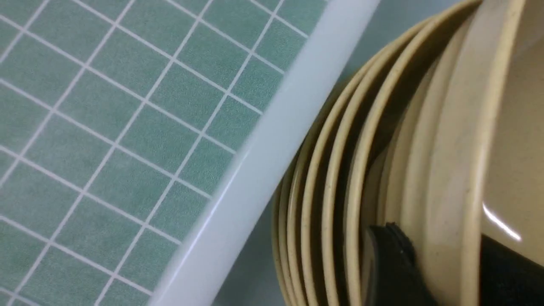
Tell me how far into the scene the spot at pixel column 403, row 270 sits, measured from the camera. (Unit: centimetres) 9.2 centimeters
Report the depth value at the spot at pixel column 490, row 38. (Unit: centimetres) 10.0 centimeters
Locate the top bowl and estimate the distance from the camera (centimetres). column 450, row 127, 10.1 centimeters
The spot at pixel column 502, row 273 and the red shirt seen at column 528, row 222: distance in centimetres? I'd need a view that shows the red shirt, and this one doesn't.
